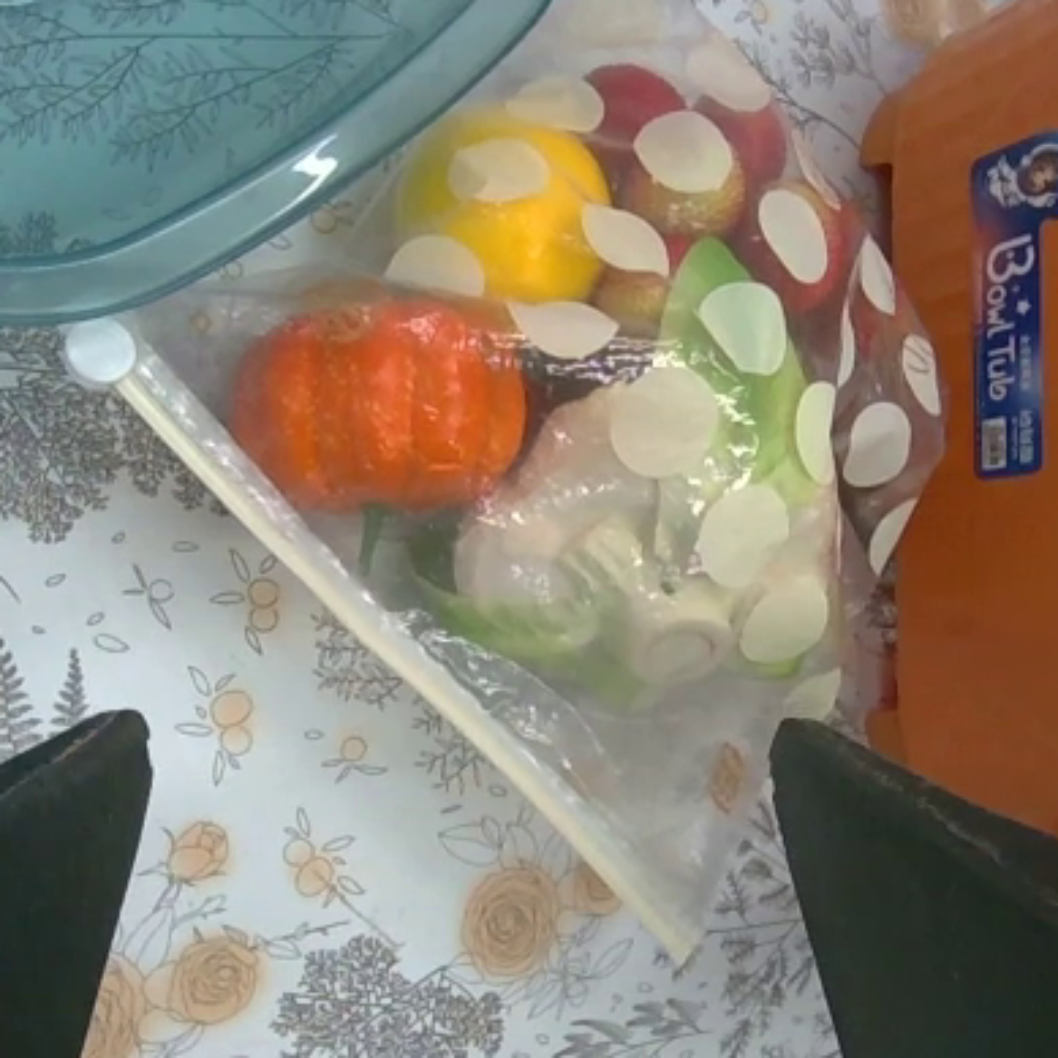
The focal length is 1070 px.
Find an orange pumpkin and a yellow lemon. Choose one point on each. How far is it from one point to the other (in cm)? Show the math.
Orange pumpkin: at (379, 401), depth ≈ 26.5 cm
Yellow lemon: at (496, 202), depth ≈ 28.7 cm
Difference in the image plane ≈ 6.5 cm
Depth difference = 28.7 - 26.5 = 2.2 cm
Straight-line distance = √(difference in the image plane² + depth difference²) = √(6.5² + 2.2²) = 6.9 cm
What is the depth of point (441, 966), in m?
0.362
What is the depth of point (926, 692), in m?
0.427
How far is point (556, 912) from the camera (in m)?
0.385
